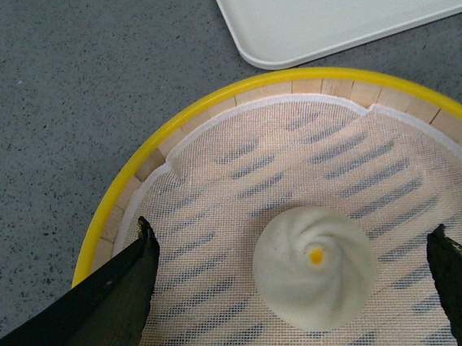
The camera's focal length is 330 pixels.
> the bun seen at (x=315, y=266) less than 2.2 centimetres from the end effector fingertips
no
